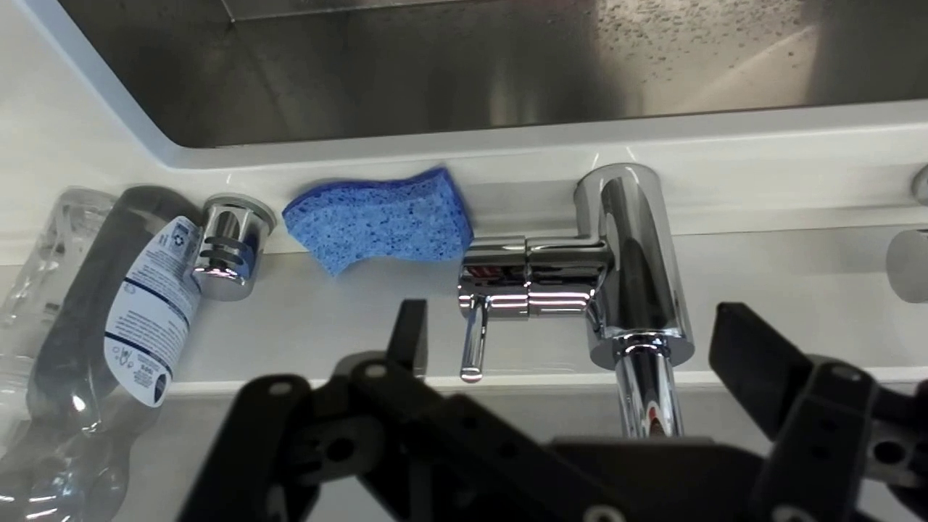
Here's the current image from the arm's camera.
1. With the camera looking straight north, which compass direction, west or east, leads from the chrome cap at column 235, row 247 toward the blue sponge?
East.
2. If a wiper moved rightward across the whole photo, which would it pass later, the tall faucet or the chrome cap at column 235, row 247?
The tall faucet.
3. Which should a helper touch first if told to work through the objects from right to left in this photo, the tall faucet or the blue sponge?
The tall faucet.
